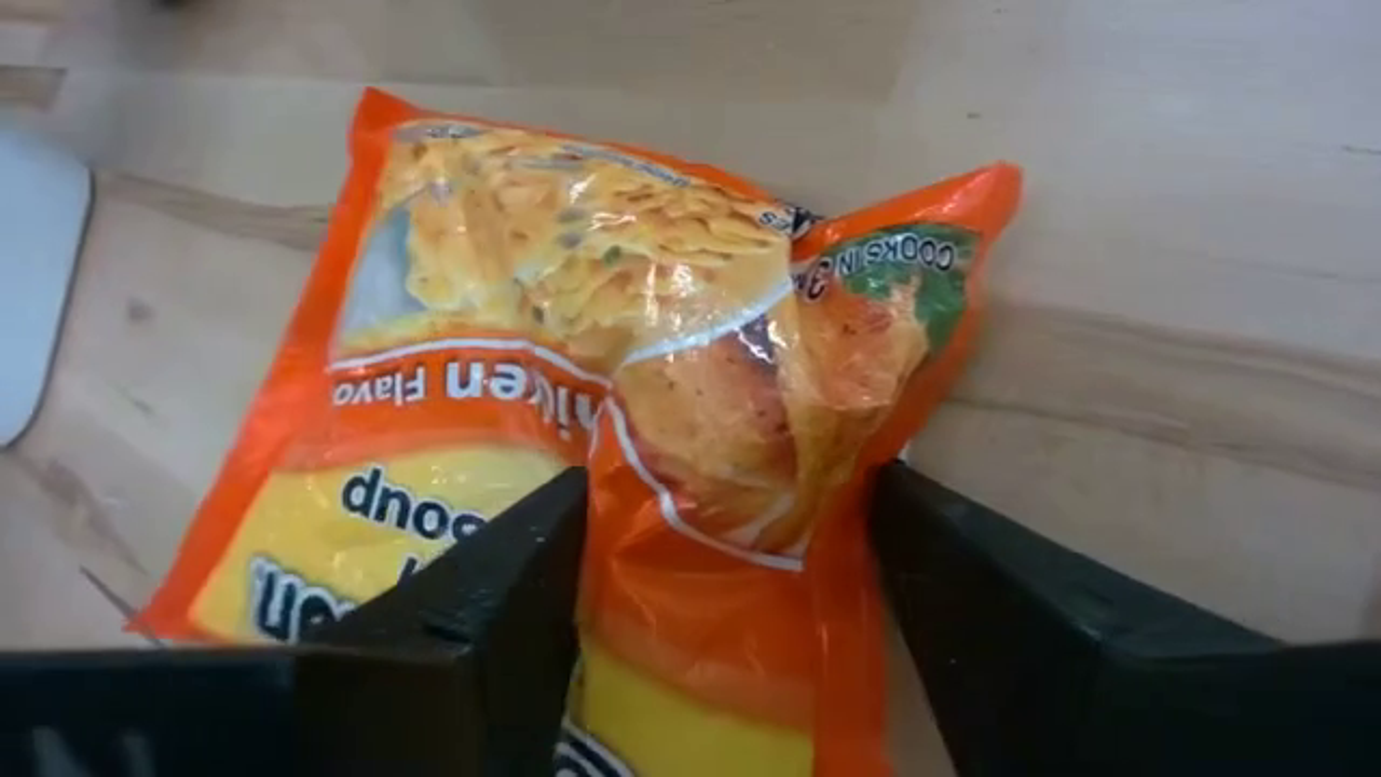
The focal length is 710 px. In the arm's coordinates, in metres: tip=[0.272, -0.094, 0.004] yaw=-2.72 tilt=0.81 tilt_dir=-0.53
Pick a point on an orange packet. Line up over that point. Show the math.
Orange packet: pixel (626, 411)
Spot straight below the gripper: (758, 512)
Offset right in the image ~ -0.007 m
Offset up in the image ~ 0.011 m
Image right, in the arm's axes = (cos(yaw), sin(yaw)) = (cos(-2.72), sin(-2.72)) = (-0.912, -0.409)
Image up, in the arm's axes = (-sin(yaw), cos(yaw)) = (0.409, -0.912)
Move = offset right * image right + offset up * image up = -0.007 * (-0.912, -0.409) + 0.011 * (0.409, -0.912) = (0.011, -0.007) m
Target = tip + move = (0.272, -0.094) + (0.011, -0.007) = (0.283, -0.101) m
Distance to move = sqrt(0.011**2 + (-0.007)**2) = 0.013 m
Already lined up (within 0.02 m)? 0.013 < 0.02, so yes
